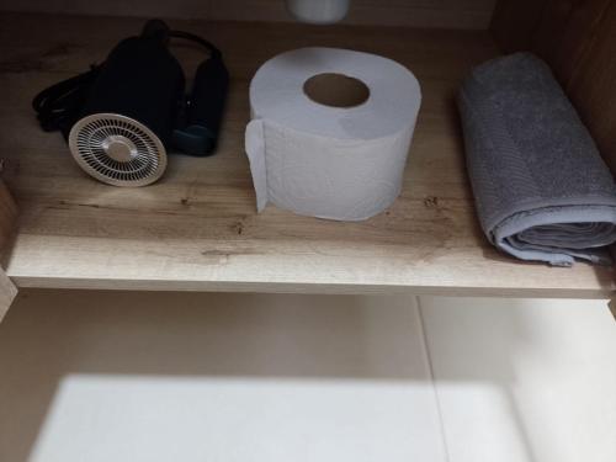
Could a parallel gripper set to 6 centimeters close around the black hair dryer?
1: Yes
2: No
Answer: 2: No
The roll of toilet paper seen at (330, 132) — how wide is it in reality?
1: 27.7 centimeters
2: 2.6 centimeters
3: 5.8 centimeters
4: 12.6 centimeters
Answer: 4: 12.6 centimeters
Give an estimate of the distance between the hair dryer air vent grille seen at (117, 149) and the black hair dryer seen at (137, 109).
1: 6.8 centimeters
2: 3.3 centimeters
Answer: 2: 3.3 centimeters
Please tell me how long the hair dryer air vent grille is.
1: 14.5 centimeters
2: 3.4 centimeters
3: 7.0 centimeters
4: 1.6 centimeters
Answer: 3: 7.0 centimeters
